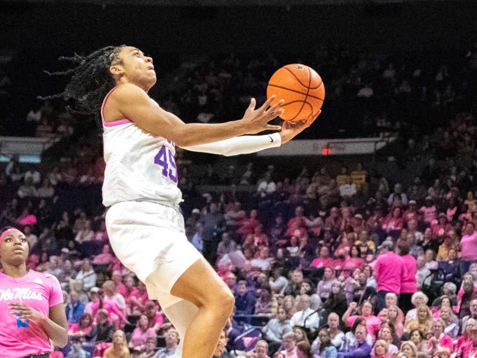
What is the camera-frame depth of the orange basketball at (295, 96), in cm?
574.2
